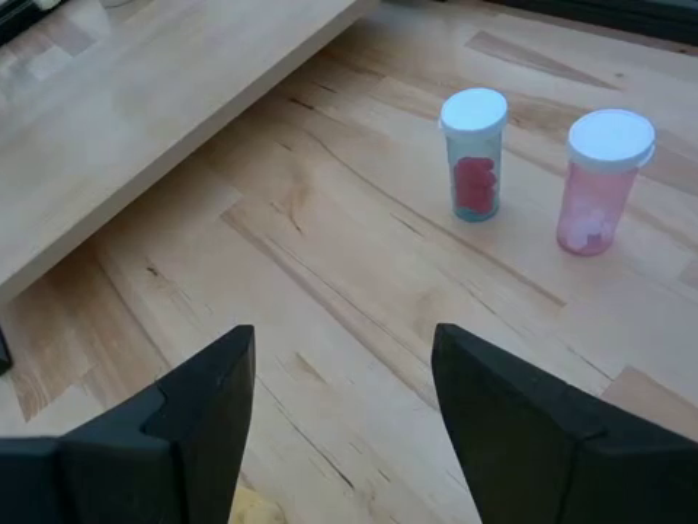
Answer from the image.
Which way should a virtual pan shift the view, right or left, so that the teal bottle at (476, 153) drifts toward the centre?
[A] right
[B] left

[A]

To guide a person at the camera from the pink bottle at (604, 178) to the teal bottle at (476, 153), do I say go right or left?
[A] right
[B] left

[B]

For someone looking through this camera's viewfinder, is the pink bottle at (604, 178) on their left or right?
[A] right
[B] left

[A]

